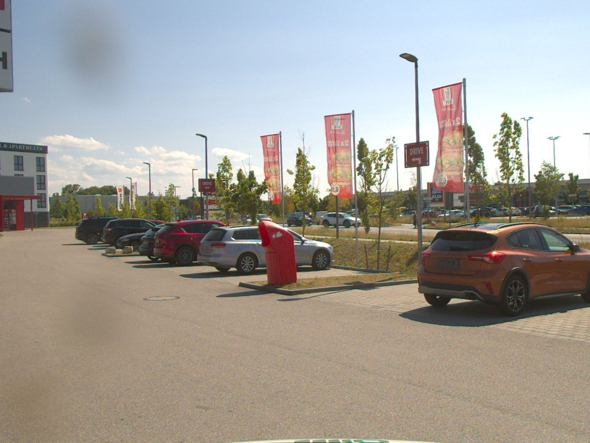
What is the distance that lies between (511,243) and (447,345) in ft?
11.0

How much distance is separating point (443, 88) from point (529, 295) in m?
14.6

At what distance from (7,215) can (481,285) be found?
82065 millimetres

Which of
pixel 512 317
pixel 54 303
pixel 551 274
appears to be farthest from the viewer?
pixel 54 303

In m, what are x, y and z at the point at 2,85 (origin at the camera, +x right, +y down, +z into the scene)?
(-17.99, -7.94, 37.02)

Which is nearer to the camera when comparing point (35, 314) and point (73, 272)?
point (35, 314)

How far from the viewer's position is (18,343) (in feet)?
26.7

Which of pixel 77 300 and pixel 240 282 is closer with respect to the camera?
pixel 77 300

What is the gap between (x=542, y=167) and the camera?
52.3 metres

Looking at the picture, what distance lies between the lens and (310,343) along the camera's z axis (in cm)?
773

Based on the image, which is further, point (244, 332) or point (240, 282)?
point (240, 282)

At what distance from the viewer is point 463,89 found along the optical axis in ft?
73.3

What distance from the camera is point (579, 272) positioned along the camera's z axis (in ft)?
35.9

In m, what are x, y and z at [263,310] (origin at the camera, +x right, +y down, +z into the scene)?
(-0.57, 1.54, 10.88)

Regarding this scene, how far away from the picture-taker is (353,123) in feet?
94.1

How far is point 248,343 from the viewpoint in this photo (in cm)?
785

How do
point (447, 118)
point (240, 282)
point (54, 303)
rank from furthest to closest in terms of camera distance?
point (447, 118), point (240, 282), point (54, 303)

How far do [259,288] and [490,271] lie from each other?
246 inches

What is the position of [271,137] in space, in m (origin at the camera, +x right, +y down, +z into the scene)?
(-1.40, -4.83, 35.82)

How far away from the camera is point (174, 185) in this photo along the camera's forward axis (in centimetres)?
6882

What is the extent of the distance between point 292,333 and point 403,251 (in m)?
21.2

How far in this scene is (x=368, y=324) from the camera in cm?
912

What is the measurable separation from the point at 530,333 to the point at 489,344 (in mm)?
1128
